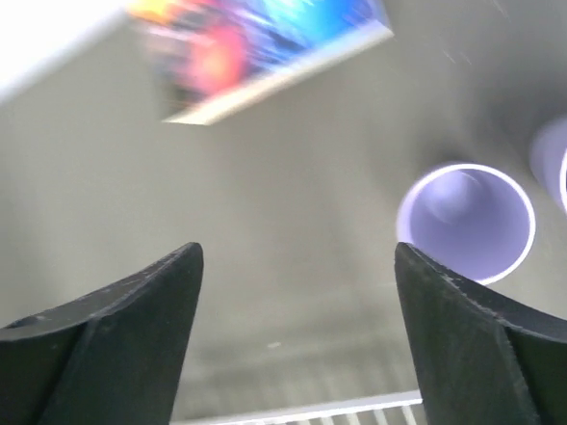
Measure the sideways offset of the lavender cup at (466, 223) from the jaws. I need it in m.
right: 0.148 m

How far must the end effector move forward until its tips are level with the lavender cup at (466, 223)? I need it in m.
roughly 0.121 m

